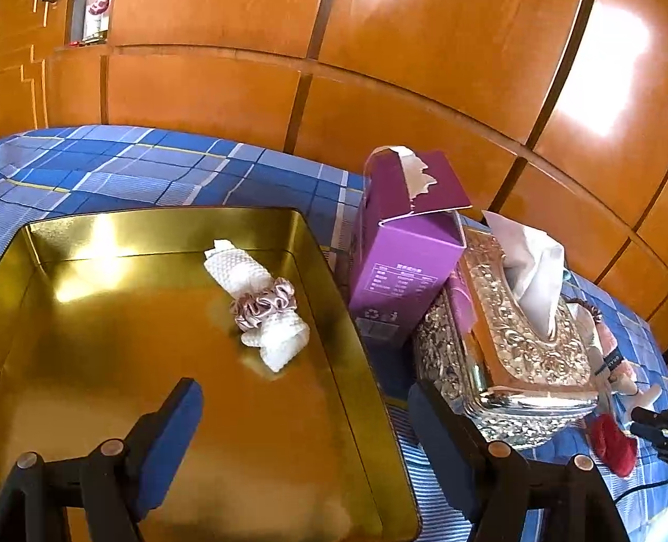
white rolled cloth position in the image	(240, 272)
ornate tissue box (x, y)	(518, 343)
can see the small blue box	0
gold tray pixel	(356, 350)
